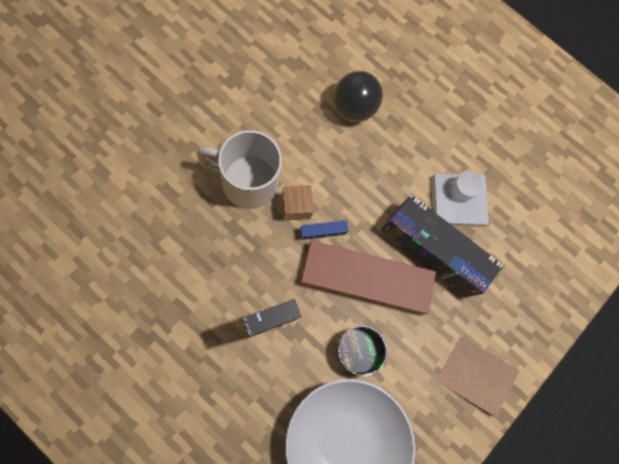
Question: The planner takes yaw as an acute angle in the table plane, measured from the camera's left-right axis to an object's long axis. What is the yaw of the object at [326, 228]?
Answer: 8°

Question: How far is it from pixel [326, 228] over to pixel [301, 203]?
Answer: 5.1 cm

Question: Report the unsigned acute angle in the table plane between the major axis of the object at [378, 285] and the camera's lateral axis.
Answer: 13°

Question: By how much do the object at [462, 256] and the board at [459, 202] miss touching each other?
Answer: 0.8 cm

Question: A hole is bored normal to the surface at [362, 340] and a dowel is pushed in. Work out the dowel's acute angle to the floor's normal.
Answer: 1°

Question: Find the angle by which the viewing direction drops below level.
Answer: 75°

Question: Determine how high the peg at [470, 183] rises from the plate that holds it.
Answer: 3.3 cm

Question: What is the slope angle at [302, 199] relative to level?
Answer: 0°

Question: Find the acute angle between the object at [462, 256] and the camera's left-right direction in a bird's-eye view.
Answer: 38°

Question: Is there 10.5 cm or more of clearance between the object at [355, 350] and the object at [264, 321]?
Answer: No

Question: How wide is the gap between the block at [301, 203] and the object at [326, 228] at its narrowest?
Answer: 1.3 cm

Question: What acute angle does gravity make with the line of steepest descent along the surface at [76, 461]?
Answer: 90°

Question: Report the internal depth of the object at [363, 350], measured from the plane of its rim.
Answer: 2.8 cm

